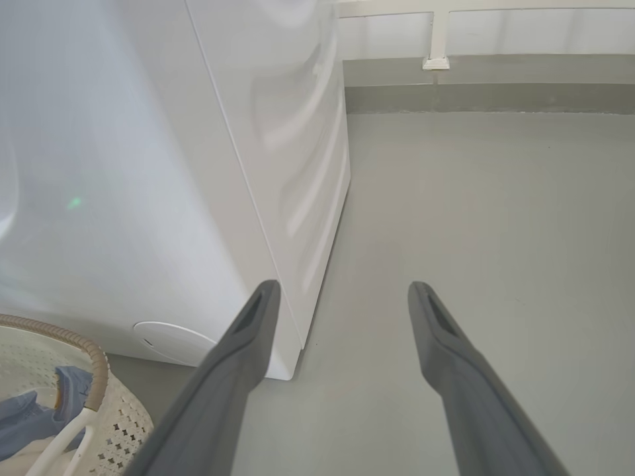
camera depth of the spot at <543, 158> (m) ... 0.679
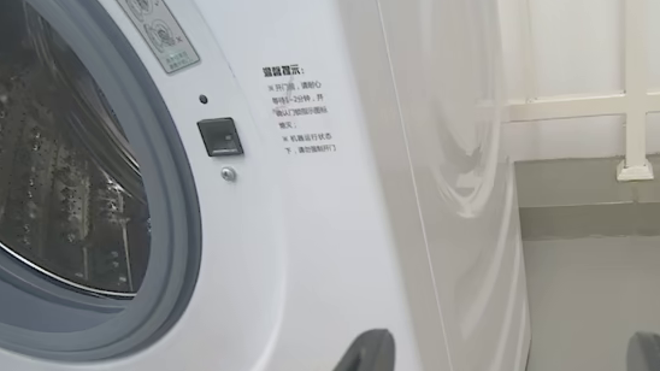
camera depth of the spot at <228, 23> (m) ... 0.335
